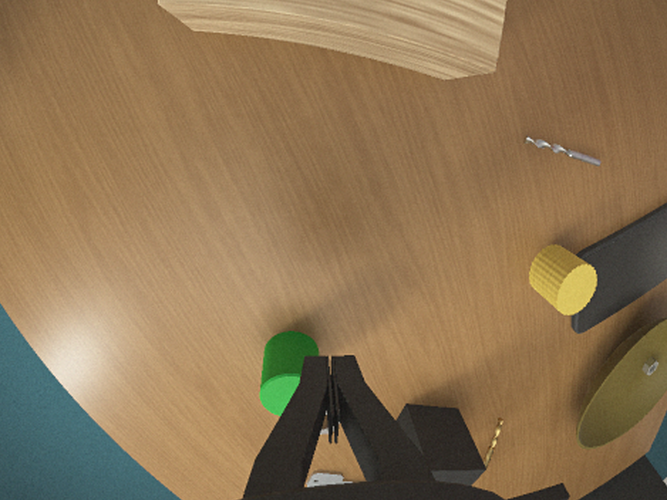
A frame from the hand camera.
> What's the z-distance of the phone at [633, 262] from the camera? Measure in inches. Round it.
8 in
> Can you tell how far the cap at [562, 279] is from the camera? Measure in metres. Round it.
0.17 m
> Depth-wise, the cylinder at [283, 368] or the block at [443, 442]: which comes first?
the cylinder
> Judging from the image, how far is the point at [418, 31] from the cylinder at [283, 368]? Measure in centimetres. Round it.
16 cm
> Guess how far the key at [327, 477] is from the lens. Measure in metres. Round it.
0.26 m
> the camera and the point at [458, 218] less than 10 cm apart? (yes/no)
no
